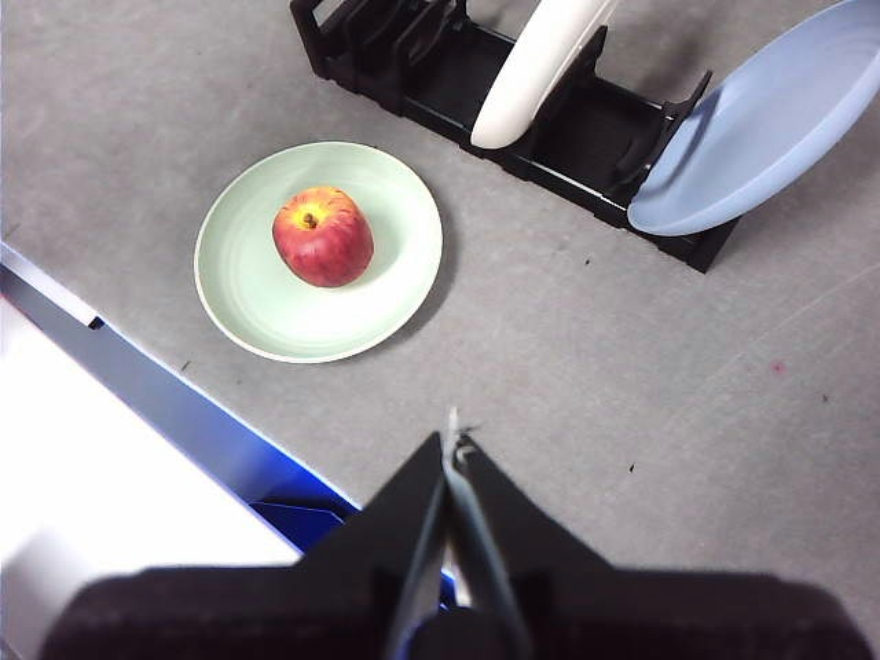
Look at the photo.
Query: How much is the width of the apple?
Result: about 67 mm
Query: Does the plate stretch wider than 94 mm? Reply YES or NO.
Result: YES
